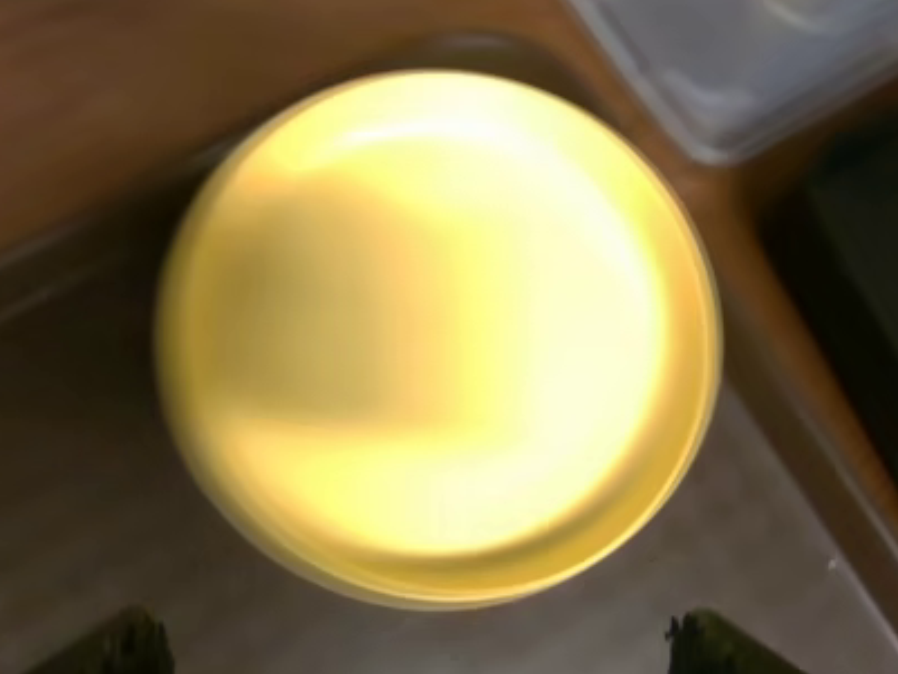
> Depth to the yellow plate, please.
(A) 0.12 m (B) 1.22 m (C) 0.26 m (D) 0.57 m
C
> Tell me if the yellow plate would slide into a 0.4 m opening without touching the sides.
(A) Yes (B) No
A
